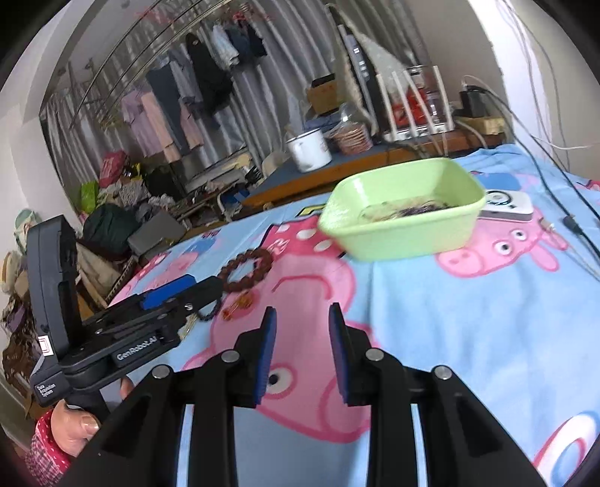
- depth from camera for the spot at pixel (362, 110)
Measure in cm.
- About 44 centimetres
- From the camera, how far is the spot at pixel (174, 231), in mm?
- About 1699 millimetres
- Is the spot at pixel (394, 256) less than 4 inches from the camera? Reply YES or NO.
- NO
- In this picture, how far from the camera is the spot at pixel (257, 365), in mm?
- About 76 millimetres
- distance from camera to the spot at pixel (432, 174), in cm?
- About 27 centimetres
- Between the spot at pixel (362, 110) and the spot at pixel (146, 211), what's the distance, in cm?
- About 192 centimetres
